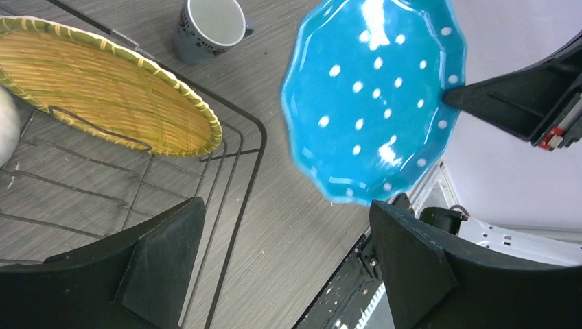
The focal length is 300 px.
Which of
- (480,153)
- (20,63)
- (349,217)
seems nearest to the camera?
(20,63)

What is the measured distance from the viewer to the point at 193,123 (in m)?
0.26

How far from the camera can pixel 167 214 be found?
4.50 inches

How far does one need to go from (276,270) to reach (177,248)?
0.36 meters

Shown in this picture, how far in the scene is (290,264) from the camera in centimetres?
46.2

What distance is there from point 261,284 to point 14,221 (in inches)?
11.41

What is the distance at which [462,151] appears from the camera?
0.75m

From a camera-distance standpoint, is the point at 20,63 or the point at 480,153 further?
the point at 480,153

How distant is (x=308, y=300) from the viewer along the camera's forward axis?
0.48m

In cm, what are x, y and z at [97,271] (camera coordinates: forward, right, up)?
(6.6, -4.4, -2.4)

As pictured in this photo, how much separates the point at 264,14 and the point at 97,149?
32.1 centimetres

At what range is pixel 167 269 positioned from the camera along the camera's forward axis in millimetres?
103

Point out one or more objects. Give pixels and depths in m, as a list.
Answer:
- yellow woven-pattern plate (103, 89): 0.245 m

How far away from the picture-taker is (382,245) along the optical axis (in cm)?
12.5

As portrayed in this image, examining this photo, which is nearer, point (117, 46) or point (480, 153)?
point (117, 46)

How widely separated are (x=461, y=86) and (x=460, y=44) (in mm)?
39

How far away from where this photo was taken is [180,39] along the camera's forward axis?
1.123ft

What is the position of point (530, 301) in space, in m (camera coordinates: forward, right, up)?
(0.052, 0.042, -0.024)
